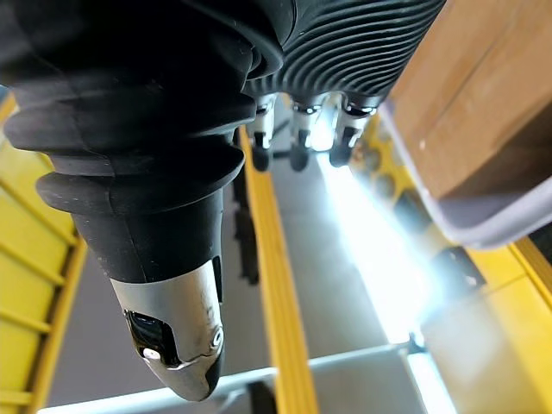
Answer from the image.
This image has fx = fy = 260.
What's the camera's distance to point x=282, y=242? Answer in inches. 21.8 inches
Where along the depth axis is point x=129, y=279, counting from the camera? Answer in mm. 65 millimeters
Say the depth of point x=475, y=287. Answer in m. 0.593 meters
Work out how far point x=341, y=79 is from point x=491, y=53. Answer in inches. 9.0 inches
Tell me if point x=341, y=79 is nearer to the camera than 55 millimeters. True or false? False
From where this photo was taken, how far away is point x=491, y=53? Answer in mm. 221 millimeters
